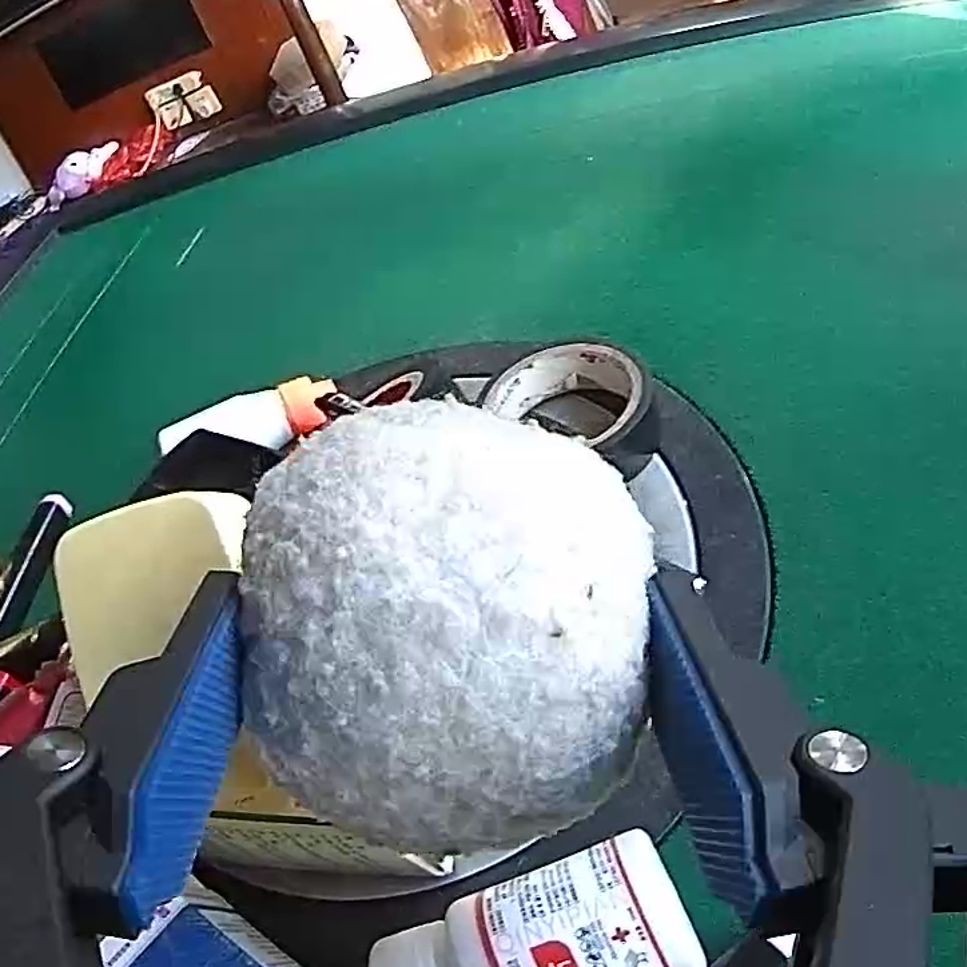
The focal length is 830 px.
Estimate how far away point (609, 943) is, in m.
0.115
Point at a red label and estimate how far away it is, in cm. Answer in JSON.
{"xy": [552, 956], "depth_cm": 11.5}
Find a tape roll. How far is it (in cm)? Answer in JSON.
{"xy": [589, 390], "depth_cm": 27.3}
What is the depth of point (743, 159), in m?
0.358
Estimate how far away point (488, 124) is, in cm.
48.9
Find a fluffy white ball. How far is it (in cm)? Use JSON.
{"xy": [449, 570], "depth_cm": 9.4}
